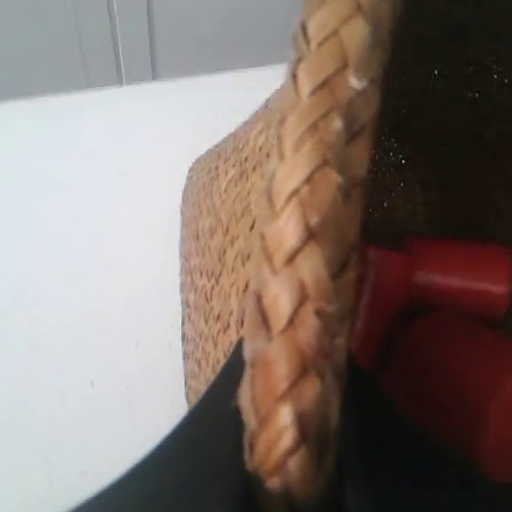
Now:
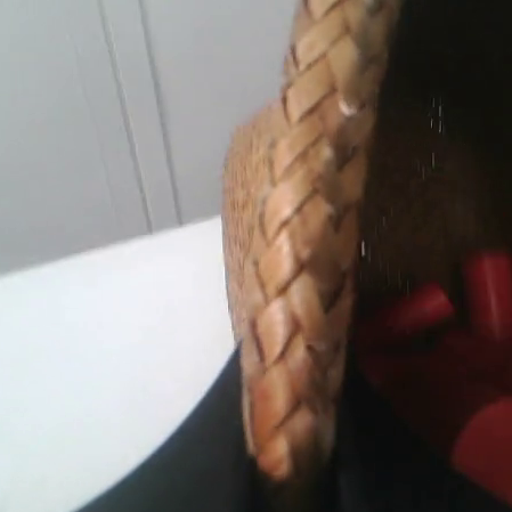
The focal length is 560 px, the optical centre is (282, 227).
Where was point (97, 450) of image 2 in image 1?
[43, 351]
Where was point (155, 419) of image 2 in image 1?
[113, 323]
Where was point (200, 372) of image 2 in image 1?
[168, 278]
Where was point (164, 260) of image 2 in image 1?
[136, 152]
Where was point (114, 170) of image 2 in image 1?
[85, 39]
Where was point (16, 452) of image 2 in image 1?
out of view
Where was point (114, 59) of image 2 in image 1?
out of view
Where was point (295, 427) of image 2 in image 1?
moved
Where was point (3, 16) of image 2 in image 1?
out of view
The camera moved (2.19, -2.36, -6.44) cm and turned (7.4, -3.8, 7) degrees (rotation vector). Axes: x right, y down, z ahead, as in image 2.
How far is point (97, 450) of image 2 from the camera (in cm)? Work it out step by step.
Match in image 1: (43, 351)
Lens distortion: small
Corrected for the turn = (43, 351) rotated by (-7.4, 3.8, -7) degrees = (98, 452)
Disparity in y = 452 − 450 = 2 px, too small to triangulate
Estimated depth ≈ 45.7 cm
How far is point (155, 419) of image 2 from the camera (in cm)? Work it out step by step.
Match in image 1: (113, 323)
Lens distortion: small
Corrected for the turn = (113, 323) rotated by (-7.4, 3.8, -7) degrees = (165, 415)
Disparity in x = 165 − 155 = 10 px
Pixels from centre = 165 − 282 = -117 px
Depth = (focal length × move right − pixels from centre × move ahead) / disparity = (560 × 2.19 − (-117) × (-6.44)) / 10 = (1226.4 − 753.48) / 10 = 472.92 / 10 = 47.3 cm
